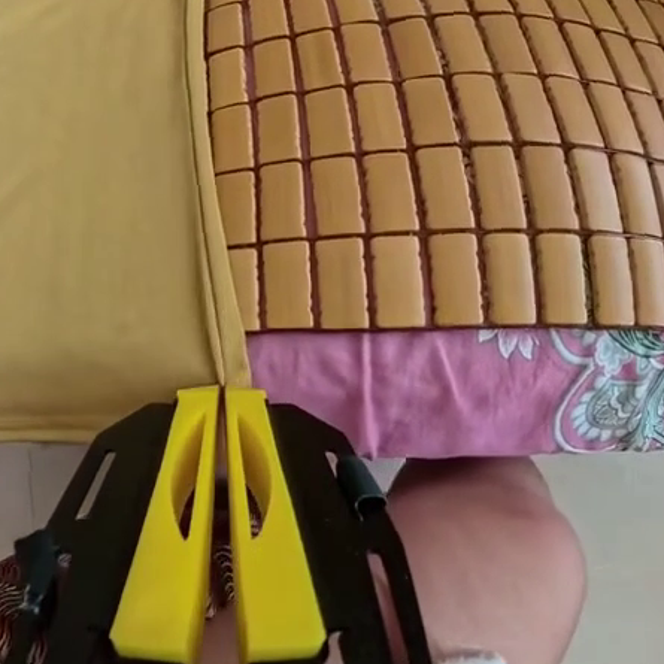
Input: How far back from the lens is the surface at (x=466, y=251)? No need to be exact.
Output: 183 millimeters
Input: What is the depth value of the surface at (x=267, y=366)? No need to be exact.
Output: 195 millimeters
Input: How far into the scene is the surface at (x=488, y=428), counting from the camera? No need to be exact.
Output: 197 millimeters
